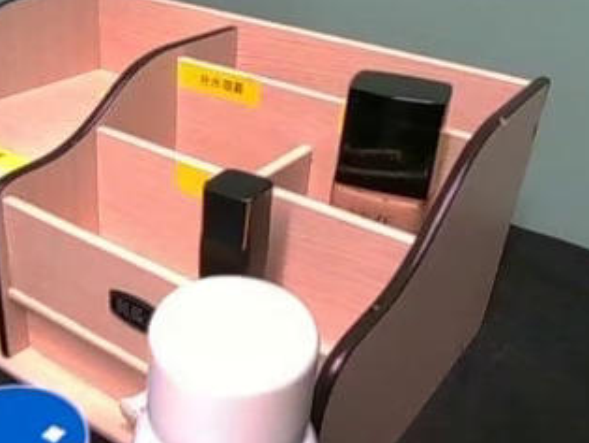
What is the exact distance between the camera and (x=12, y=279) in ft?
1.029

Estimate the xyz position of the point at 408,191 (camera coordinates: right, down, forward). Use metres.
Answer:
(0.043, -0.012, 0.294)

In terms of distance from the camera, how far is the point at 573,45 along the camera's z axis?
469mm

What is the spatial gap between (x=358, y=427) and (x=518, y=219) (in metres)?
0.312

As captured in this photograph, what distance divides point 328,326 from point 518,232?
24.2cm

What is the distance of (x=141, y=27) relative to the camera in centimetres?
44.4

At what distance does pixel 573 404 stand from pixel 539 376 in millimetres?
21

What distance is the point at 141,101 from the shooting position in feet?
1.164

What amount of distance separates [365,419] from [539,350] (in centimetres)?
16.1

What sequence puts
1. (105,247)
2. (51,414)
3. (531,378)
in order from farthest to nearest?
(531,378), (105,247), (51,414)

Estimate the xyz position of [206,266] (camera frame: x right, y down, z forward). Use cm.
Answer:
(-3.2, 1.6, 26.7)

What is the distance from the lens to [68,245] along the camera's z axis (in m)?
0.282

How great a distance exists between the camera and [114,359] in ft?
0.982

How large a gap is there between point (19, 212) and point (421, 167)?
0.529ft

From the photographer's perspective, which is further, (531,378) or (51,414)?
(531,378)

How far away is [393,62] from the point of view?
0.368m

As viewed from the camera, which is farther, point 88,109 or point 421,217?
point 88,109

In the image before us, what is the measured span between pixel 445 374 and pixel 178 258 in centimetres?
14.1

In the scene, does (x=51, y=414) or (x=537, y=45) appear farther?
(x=537, y=45)

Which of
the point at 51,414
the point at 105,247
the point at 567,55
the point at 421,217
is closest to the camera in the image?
the point at 51,414

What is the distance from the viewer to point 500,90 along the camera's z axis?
346 millimetres

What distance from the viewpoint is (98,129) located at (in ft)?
1.092

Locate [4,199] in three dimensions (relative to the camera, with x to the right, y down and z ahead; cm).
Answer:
(-12.1, -0.9, 29.6)
